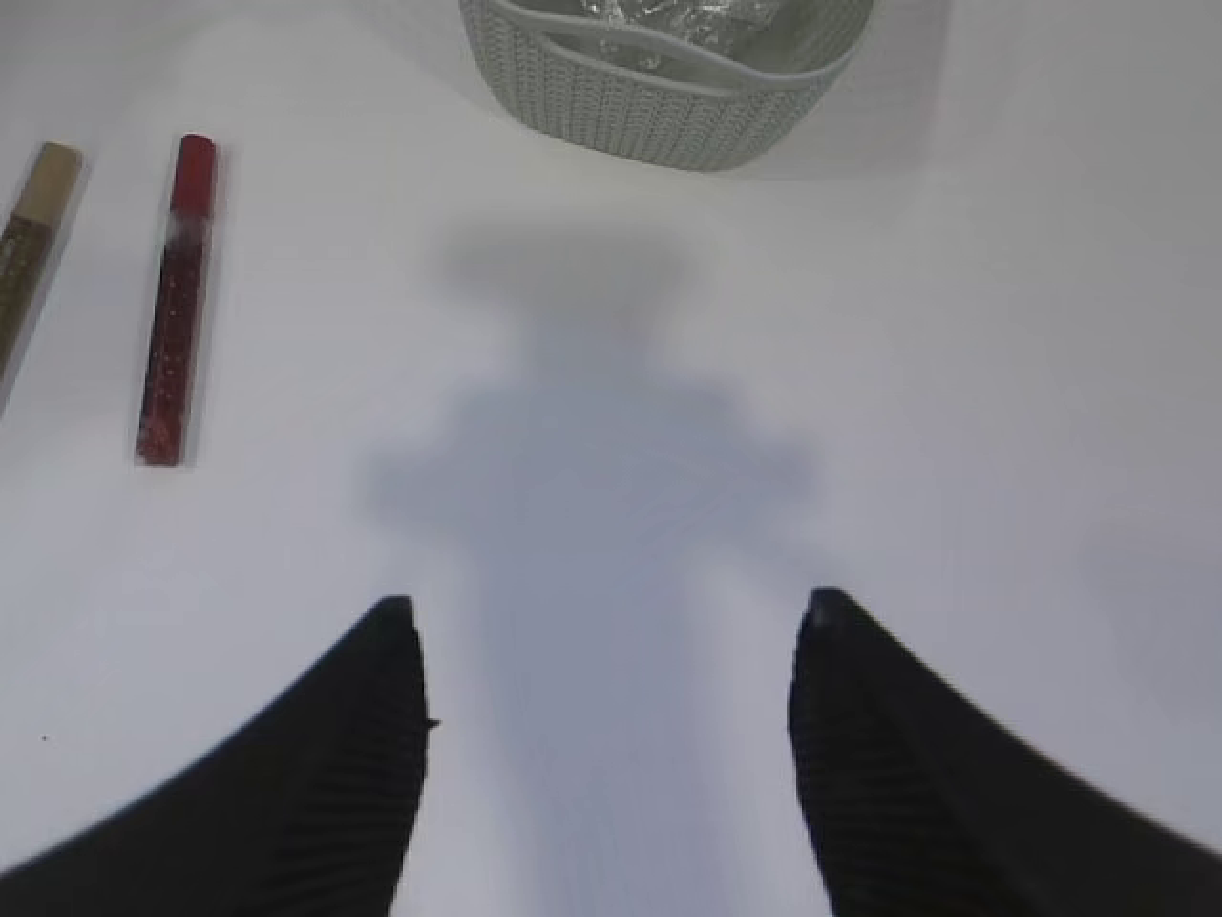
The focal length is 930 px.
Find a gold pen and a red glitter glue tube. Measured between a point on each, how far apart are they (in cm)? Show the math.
Gold pen: pixel (27, 239), depth ≈ 35.0 cm
Red glitter glue tube: pixel (184, 256), depth ≈ 35.9 cm
Difference in the image plane ≈ 5.4 cm
Depth difference = 35.9 - 35.0 = 0.9 cm
Total distance = √(difference in the image plane² + depth difference²) = √(5.4² + 0.9²) = 5.5 cm
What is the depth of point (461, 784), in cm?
33.4
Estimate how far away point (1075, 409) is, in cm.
39.8
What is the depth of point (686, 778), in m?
0.344
